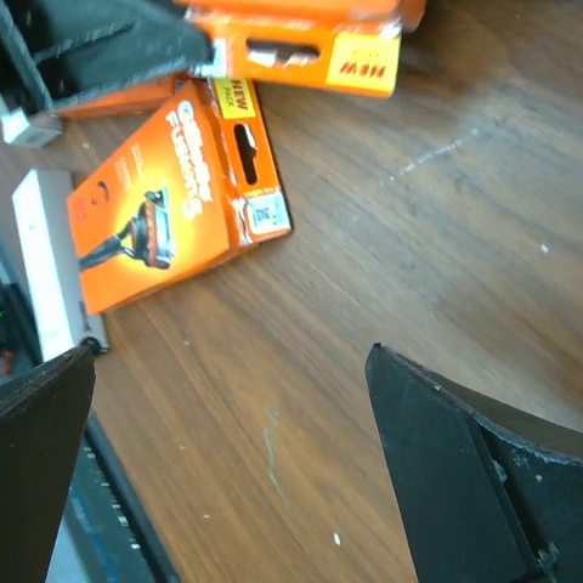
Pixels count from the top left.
How far should you strafe to line up with the whitish box at 55,260?
A. 148 mm left
B. 148 mm right

A. 148 mm left

What forward advance puts the fingertips level with the whitish box at 55,260?
A. 197 mm
B. 97 mm

A. 197 mm

